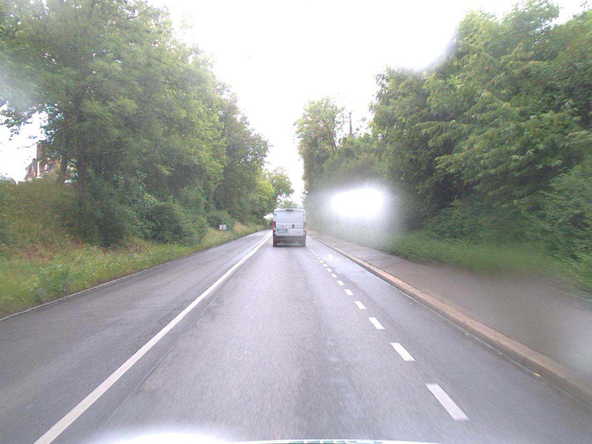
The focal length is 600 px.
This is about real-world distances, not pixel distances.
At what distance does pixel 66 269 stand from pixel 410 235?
13206 mm

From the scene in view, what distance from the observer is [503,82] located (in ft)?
47.8

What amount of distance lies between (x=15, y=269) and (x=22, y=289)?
1069 mm

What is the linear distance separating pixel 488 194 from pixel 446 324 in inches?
292

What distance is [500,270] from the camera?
39.9 feet

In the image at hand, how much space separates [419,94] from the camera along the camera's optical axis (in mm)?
21905

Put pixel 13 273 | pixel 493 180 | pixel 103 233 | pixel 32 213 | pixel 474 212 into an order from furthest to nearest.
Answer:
pixel 103 233 > pixel 32 213 > pixel 474 212 > pixel 493 180 > pixel 13 273

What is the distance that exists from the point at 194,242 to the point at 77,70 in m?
15.2

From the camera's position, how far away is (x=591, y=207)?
10.1m

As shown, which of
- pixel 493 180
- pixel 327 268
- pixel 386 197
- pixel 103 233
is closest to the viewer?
pixel 493 180

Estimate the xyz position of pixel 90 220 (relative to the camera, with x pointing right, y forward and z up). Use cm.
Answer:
(-819, 2393, 5)

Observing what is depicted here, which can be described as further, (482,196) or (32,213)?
(32,213)

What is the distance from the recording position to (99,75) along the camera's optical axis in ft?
69.0

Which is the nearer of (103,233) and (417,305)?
(417,305)

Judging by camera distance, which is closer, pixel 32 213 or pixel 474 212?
pixel 474 212

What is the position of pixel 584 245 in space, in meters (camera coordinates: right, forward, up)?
(5.06, 10.40, -0.39)

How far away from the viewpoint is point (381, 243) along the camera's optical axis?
26012 millimetres

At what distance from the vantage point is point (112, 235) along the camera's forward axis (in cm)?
2479

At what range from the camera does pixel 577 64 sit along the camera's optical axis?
41.8 ft

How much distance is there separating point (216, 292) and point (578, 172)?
25.2 ft

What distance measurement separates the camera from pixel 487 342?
24.8 feet

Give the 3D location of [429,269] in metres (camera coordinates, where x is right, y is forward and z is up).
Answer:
(3.53, 15.79, -1.19)

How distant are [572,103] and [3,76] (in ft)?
54.3
